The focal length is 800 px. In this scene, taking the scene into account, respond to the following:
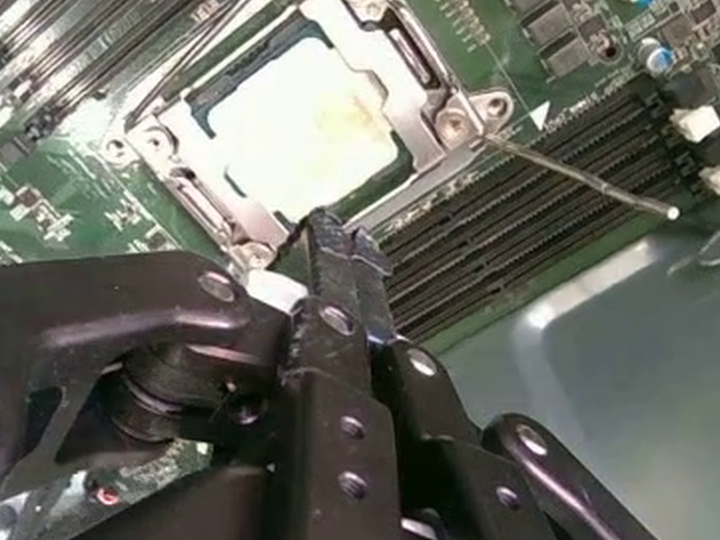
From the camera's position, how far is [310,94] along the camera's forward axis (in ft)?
0.707

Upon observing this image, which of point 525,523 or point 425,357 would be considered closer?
point 525,523

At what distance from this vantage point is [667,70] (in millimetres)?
227

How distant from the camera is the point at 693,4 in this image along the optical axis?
0.221m

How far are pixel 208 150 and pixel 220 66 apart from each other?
23 millimetres

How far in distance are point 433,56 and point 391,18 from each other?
15 millimetres

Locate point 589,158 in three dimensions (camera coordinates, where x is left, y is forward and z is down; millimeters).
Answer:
(-65, 237, -32)

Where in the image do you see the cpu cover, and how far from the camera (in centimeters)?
(421, 60), 21.8 centimeters

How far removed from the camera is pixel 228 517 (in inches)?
3.04

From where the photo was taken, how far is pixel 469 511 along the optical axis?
89mm

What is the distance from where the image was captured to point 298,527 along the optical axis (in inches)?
2.81

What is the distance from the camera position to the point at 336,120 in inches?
8.64

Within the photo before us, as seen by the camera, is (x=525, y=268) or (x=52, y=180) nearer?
(x=52, y=180)

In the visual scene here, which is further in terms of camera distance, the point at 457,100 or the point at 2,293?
the point at 457,100

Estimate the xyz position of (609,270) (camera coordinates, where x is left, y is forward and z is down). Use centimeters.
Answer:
(-7.7, 25.6, 0.0)

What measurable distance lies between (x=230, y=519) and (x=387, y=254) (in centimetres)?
17.3

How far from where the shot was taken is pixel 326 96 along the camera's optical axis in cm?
21.6

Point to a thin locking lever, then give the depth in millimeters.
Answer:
(597, 182), 240 millimeters

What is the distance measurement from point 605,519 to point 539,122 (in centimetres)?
14.7
